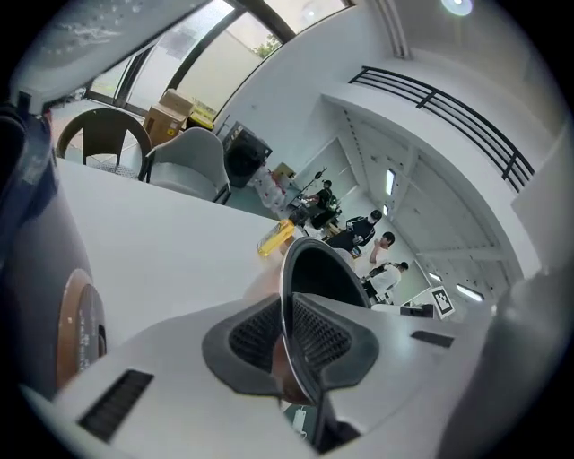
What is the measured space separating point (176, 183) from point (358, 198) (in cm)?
667.9

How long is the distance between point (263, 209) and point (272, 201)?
298mm

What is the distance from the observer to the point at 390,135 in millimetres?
2128

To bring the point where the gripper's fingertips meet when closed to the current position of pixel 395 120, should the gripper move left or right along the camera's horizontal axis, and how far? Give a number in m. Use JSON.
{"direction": "right", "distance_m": 1.617}

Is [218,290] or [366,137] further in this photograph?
[366,137]

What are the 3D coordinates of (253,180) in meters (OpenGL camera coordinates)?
(-0.758, 1.067, -2.968)

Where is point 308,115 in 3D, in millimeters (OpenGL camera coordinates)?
(516, 2733, -2755)

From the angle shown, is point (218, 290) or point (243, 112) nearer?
point (218, 290)

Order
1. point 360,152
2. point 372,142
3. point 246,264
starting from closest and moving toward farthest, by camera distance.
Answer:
point 246,264 → point 372,142 → point 360,152

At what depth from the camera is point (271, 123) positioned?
262.4cm

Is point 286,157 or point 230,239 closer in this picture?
point 230,239

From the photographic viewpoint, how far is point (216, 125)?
6.690 ft

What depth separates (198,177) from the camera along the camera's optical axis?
0.913 meters

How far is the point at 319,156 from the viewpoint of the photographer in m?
4.011

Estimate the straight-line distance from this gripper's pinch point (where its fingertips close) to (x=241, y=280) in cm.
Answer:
28.3

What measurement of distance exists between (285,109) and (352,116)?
1.778 metres

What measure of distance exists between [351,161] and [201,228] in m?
5.760

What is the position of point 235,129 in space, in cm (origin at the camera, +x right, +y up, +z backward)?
(-87.4, 167.2, -195.9)

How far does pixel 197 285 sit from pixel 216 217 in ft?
0.801

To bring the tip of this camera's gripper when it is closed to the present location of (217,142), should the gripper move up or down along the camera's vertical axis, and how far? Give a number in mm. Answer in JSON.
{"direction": "up", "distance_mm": 667}

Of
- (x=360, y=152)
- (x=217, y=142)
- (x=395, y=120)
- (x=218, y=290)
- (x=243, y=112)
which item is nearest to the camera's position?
(x=218, y=290)

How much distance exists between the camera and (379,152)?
10.143ft

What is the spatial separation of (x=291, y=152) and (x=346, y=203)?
12.549 ft

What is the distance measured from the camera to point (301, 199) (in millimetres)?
5092

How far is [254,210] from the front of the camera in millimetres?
2590

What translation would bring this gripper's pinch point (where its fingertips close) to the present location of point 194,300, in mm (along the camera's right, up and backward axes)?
(-191, -92, -112)

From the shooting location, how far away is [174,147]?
0.670 m
